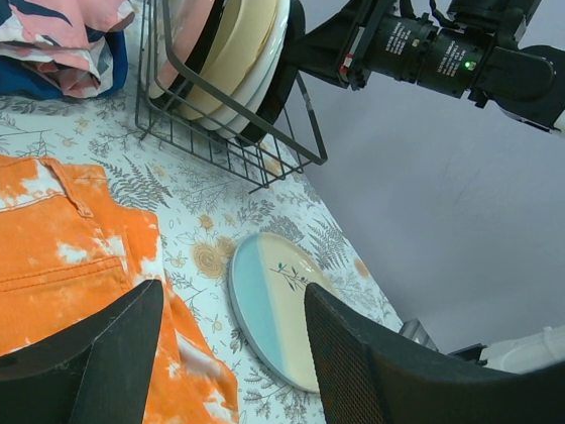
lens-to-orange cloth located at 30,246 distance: 0.267 m
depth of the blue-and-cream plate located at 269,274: 0.490 m
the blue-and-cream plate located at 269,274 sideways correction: 0.044 m to the right
